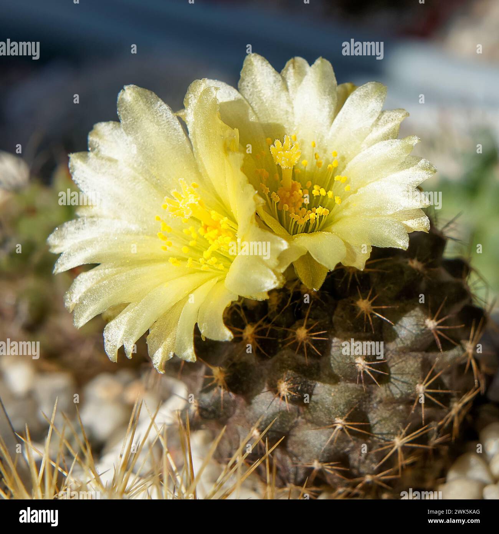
Ignore everything else; how wide is the yellow flower at [166, 227]?
Approx. 0.040 meters
From where this photo was taken, how far away is the white pebble at [471, 469]?
Approx. 0.164 meters
Judging by the image, how wide do you think the cactus at [344, 384] is?
Approx. 0.049 meters
Do you know how wide the pale yellow petal at [156, 136] is?
Approx. 0.008 meters
